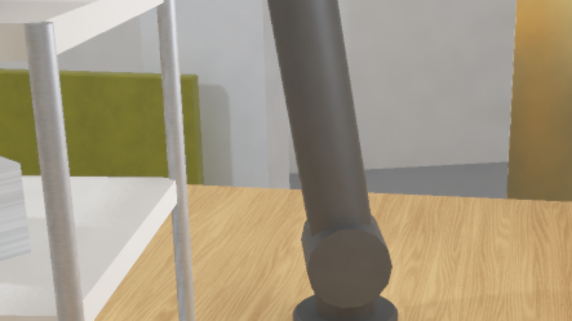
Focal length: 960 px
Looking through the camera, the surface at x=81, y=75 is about 2.263 meters away.
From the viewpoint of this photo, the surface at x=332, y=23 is 0.958 meters away.
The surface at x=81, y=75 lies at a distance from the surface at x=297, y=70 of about 1.387 meters.
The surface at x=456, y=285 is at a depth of 1.210 meters.
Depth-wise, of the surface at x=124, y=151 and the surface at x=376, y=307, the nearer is the surface at x=376, y=307.
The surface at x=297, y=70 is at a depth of 0.964 meters.
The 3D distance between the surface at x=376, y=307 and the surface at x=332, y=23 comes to 0.326 meters.
